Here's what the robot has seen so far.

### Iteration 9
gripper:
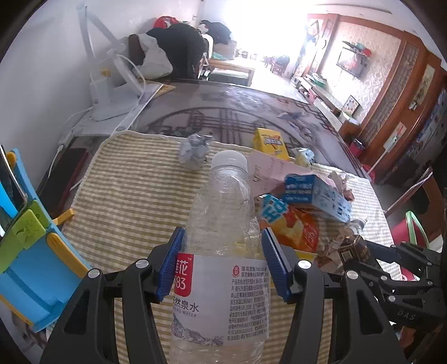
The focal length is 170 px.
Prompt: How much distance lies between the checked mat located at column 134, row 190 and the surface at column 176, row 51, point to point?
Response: 0.692 metres


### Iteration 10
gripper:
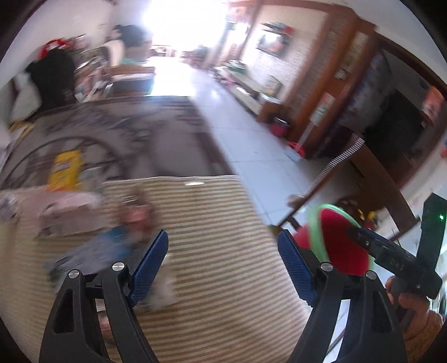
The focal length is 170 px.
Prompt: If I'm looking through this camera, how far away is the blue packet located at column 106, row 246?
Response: 0.185 metres

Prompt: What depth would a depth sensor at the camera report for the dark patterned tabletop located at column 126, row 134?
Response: 0.386 metres

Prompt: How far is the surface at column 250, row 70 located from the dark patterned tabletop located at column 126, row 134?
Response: 3.418 metres

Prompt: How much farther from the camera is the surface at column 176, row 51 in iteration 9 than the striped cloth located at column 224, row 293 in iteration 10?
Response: 0.337 metres

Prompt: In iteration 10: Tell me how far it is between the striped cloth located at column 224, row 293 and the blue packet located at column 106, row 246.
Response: 0.185 metres


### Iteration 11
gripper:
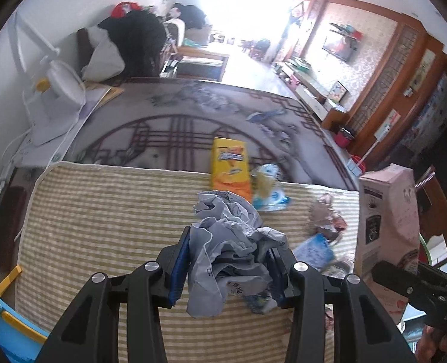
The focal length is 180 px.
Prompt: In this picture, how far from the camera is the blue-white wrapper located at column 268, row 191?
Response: 0.278 metres

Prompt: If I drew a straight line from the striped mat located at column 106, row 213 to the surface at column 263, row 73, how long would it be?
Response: 3.885 metres

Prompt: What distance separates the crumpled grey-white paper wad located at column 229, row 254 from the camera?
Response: 0.097 metres

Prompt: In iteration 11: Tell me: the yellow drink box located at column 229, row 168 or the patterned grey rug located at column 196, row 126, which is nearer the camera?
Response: The yellow drink box

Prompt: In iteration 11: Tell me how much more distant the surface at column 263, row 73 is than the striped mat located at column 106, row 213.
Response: 3.009 metres

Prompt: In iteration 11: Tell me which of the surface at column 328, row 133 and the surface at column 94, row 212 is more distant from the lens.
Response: The surface at column 328, row 133

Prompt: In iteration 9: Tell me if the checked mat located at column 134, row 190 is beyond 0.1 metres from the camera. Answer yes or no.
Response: Yes

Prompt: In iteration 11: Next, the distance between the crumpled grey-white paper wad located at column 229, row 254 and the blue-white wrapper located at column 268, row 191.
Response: 0.194 metres

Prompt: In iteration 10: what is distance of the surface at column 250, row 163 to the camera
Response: 1.710 metres

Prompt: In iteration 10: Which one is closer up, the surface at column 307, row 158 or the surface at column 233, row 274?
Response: The surface at column 233, row 274

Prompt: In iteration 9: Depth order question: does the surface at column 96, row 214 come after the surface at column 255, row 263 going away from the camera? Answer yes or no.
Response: Yes

